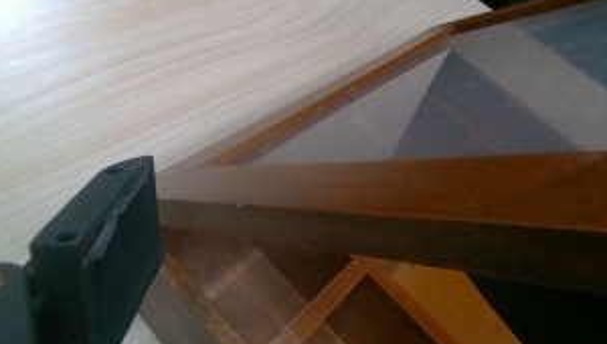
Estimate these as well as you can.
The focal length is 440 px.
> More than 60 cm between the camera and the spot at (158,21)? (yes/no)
no
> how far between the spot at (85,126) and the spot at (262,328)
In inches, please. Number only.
5.5
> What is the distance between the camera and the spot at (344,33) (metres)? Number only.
0.384
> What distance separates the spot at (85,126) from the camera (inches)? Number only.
9.0
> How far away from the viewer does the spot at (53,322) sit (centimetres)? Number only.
6.5
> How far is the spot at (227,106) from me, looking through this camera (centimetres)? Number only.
27.7
